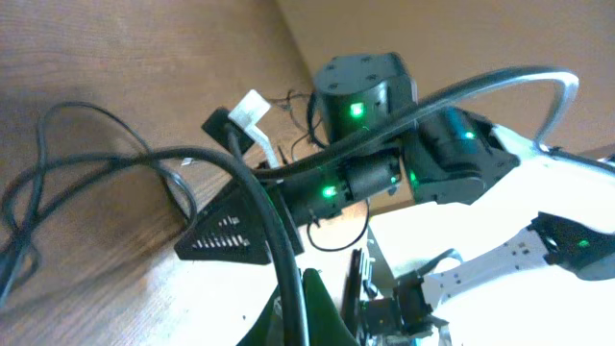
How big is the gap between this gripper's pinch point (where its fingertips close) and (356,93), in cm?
14.7

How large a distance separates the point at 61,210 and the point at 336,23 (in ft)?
2.71

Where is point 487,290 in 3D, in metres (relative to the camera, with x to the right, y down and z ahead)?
(0.260, 0.170, 0.449)

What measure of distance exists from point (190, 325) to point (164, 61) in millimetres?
285

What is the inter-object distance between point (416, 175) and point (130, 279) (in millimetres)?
238

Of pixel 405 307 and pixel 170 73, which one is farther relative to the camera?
pixel 405 307

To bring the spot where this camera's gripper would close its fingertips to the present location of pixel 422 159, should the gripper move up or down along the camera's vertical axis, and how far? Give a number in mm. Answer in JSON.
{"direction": "up", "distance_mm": 46}

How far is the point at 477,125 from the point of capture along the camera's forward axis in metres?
0.27

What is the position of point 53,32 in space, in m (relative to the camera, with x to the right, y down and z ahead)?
(-0.205, -0.114, 0.248)

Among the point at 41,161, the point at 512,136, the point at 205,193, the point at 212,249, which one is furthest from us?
the point at 205,193

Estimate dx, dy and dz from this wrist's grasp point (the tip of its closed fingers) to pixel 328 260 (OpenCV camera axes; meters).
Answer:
(0.038, 0.131, 0.494)

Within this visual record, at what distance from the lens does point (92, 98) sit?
0.26 metres

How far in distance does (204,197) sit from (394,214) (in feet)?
2.83

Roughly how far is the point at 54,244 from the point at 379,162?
23.7 centimetres

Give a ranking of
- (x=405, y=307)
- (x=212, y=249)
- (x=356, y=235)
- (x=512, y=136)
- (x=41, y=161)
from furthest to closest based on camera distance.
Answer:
(x=356, y=235) → (x=405, y=307) → (x=512, y=136) → (x=212, y=249) → (x=41, y=161)

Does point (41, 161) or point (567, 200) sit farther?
point (567, 200)

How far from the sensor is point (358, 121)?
0.725ft

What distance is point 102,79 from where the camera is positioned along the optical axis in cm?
27.5

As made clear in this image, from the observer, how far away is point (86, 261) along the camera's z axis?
8.40 inches

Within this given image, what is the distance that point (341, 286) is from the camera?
60.6 centimetres

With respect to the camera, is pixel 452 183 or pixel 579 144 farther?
pixel 579 144

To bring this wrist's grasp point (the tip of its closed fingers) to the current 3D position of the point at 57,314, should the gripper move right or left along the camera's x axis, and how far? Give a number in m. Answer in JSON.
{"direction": "left", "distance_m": 0.153}

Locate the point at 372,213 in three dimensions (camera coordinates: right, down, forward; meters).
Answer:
(0.229, 0.143, 1.119)

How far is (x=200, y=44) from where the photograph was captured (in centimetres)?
44.1

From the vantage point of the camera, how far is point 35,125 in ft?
0.70

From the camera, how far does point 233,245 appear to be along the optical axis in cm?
25.8

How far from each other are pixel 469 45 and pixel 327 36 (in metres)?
0.38
